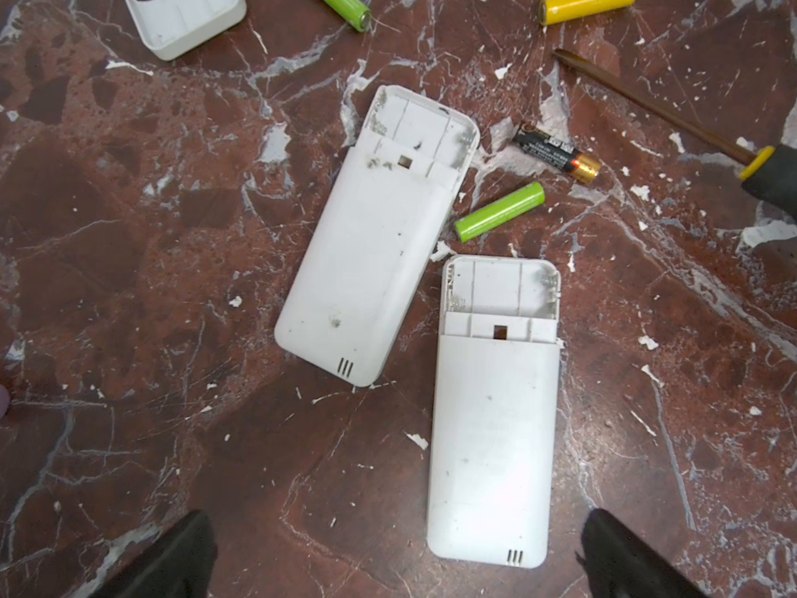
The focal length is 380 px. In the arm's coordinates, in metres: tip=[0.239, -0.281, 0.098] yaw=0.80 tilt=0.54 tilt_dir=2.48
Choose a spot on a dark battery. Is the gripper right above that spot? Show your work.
Dark battery: at (546, 147)
Going straight down, the gripper lands at: (406, 444)
Gap right in the picture ~ 0.070 m
Gap up in the picture ~ 0.133 m
Picture right, in the arm's axes = (cos(yaw), sin(yaw)) = (cos(0.80), sin(0.80)) = (0.697, 0.717)
Picture up, in the arm's axes = (-sin(yaw), cos(yaw)) = (-0.717, 0.697)
Move = gap right * picture right + gap up * picture up = 0.070 * (0.697, 0.717) + 0.133 * (-0.717, 0.697) = (-0.047, 0.143) m
Goal = tip + move = (0.239, -0.281) + (-0.047, 0.143) = (0.192, -0.138) m
Distance to move = sqrt((-0.047)**2 + 0.143**2) = 0.151 m
Lined up (within 0.02 m)? 0.151 >= 0.02, so no
